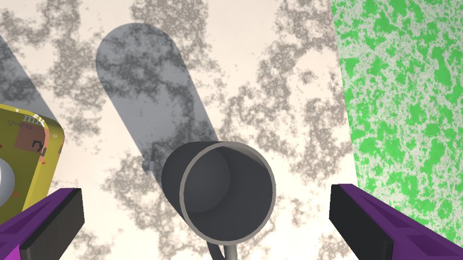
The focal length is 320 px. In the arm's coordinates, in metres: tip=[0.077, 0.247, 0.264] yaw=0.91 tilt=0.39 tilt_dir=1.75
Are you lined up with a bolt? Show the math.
Bolt: at (152, 164)
Spot straight below the gripper: (149, 163)
Offset right in the picture ≈ 0.002 m
Offset up in the picture ≈ -0.001 m
Picture right, in the arm's axes = (cos(yaw), sin(yaw)) = (cos(0.91), sin(0.91)) = (0.614, 0.790)
Picture up, in the arm's axes = (-sin(yaw), cos(yaw)) = (-0.790, 0.614)
Move = offset right × picture right + offset up × picture up = 0.002 × (0.614, 0.790) + (-0.001) × (-0.790, 0.614) = (0.002, 0.001) m
New position = tip + move = (0.077, 0.247) + (0.002, 0.001) = (0.079, 0.248) m
Length of the move = √(0.002² + 0.001²) = 0.002 m
Lined up (within 0.02 m)? 0.002 < 0.02, so yes
